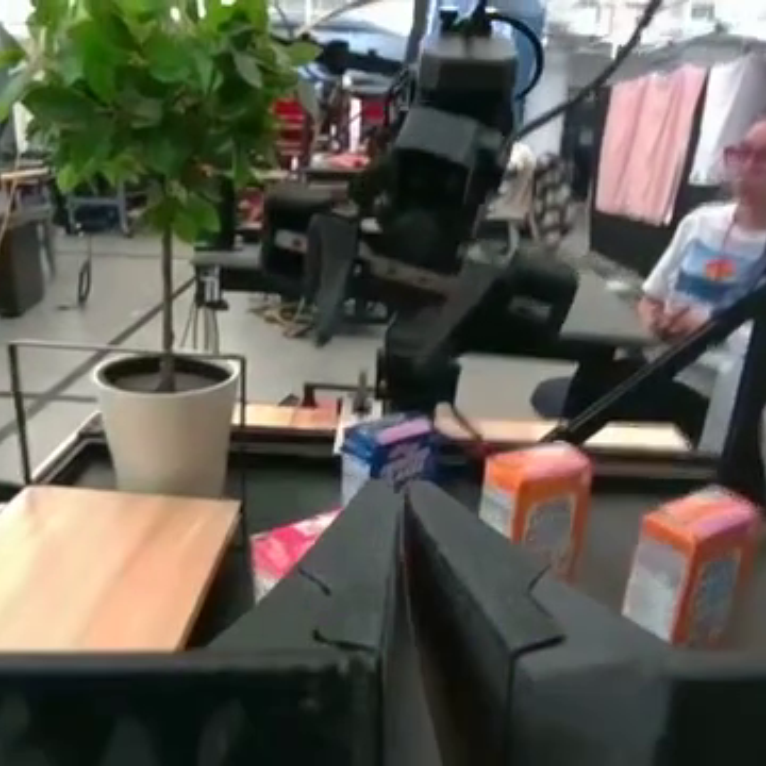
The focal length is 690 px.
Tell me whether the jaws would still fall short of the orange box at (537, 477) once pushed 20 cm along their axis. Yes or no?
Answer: yes
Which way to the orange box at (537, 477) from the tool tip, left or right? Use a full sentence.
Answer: To line up with the orange box at (537, 477), the gripper must shift right.
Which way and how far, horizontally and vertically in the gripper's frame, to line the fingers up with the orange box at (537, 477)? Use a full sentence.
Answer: Aligning the claw with the orange box at (537, 477) in the gripper's own frame takes 13.5 cm to the right and 17.8 cm down.
